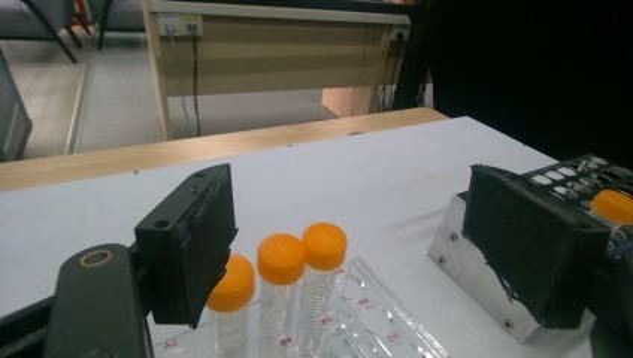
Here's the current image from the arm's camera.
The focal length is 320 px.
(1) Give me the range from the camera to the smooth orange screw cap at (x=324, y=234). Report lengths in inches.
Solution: Its depth is about 5.8 inches.
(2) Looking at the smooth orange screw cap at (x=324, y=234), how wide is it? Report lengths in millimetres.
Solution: It measures about 17 millimetres.
